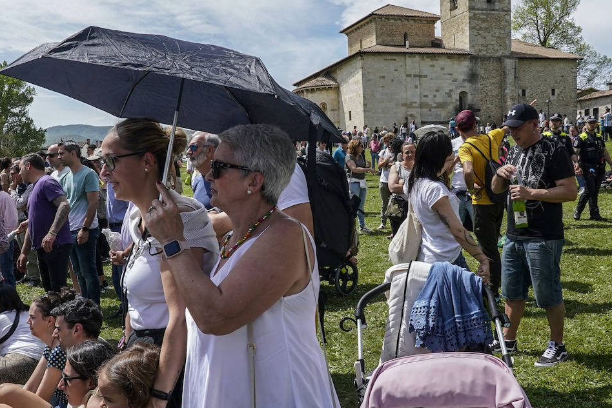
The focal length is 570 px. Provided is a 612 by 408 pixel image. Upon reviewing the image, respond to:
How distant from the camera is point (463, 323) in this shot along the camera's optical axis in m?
3.42

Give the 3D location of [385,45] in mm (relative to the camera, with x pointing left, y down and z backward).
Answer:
(-7361, -14736, -53066)

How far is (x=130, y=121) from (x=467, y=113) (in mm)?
4720

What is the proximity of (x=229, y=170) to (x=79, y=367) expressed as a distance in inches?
75.4

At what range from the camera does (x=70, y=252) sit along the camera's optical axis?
673 cm

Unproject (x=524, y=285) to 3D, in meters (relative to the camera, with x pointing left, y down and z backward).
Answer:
(-1.85, 0.69, -4.77)

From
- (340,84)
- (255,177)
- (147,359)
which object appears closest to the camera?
(255,177)

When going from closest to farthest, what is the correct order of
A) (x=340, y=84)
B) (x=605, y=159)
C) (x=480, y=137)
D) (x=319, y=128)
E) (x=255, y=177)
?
(x=255, y=177), (x=319, y=128), (x=480, y=137), (x=605, y=159), (x=340, y=84)

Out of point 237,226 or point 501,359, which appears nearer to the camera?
point 237,226

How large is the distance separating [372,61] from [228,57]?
4801 centimetres

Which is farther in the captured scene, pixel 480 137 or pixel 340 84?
pixel 340 84

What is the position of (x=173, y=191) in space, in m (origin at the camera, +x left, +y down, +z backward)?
(0.57, -0.05, -2.42)

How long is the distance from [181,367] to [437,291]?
1.91 metres

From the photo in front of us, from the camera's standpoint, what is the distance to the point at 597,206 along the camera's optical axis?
1236 cm

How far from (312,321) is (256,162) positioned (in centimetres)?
57

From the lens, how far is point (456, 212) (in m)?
4.38

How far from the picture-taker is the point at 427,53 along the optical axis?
5043 cm

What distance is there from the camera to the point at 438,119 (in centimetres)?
5140

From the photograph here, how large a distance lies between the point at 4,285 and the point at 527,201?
4.62 meters

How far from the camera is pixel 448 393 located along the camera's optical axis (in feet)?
9.51

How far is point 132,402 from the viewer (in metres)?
2.24

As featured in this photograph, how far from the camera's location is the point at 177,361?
2108 millimetres

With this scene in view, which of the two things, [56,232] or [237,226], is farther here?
[56,232]
